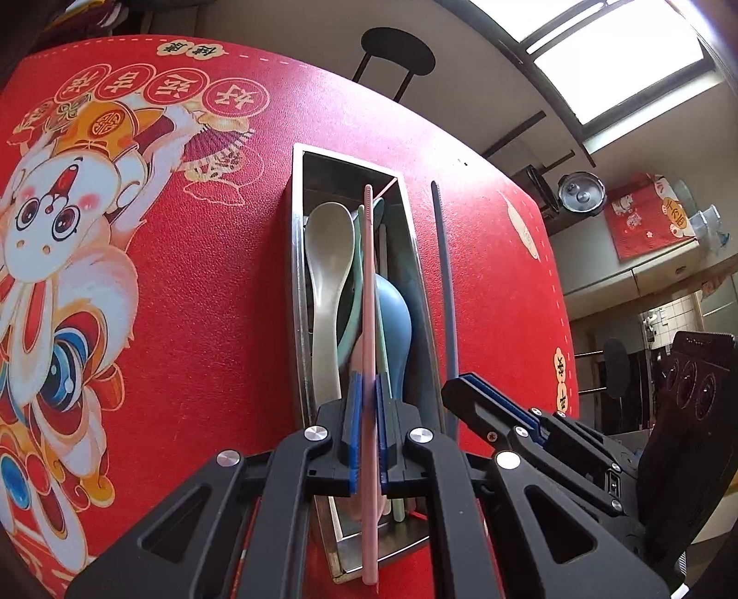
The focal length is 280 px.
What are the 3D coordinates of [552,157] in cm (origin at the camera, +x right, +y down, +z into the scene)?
(99.7, -79.8, 112.7)

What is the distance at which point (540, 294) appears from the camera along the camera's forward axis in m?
0.401

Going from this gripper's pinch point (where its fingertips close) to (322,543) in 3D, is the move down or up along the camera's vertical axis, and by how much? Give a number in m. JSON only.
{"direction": "down", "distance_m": 0.091}

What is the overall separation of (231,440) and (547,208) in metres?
1.328

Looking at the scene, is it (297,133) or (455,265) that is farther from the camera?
(455,265)

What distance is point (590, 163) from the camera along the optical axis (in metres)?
1.081

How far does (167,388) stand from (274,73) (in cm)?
35.2

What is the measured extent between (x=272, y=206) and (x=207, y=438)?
16.9 cm

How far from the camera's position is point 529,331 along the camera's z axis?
1.138 ft

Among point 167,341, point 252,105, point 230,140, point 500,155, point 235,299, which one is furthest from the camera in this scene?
point 500,155

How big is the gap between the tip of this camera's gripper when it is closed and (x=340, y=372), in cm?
4.3

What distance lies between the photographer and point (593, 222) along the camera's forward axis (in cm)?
129.0

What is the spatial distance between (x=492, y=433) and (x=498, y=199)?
423mm

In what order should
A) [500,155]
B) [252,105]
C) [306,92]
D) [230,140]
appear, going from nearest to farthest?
[230,140], [252,105], [306,92], [500,155]

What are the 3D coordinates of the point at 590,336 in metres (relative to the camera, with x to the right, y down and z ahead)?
(1.838, 0.243, 1.793)

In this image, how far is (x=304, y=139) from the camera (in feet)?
0.775

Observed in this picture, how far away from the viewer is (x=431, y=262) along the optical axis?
0.273 metres

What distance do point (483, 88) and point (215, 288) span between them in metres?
1.258

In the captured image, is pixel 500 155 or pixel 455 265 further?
pixel 500 155

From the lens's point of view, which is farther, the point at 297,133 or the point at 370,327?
the point at 297,133

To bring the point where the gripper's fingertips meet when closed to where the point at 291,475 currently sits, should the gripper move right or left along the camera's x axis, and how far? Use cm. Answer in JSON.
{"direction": "left", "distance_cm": 1.9}

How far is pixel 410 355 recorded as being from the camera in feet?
0.641

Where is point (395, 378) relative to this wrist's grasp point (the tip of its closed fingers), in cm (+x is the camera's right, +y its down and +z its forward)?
(1.9, 1.1, 4.6)

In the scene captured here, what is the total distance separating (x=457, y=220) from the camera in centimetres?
32.4

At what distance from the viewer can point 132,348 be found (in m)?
0.123

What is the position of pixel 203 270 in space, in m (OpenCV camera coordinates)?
(-0.105, -0.023, 0.160)

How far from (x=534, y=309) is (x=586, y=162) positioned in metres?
1.461
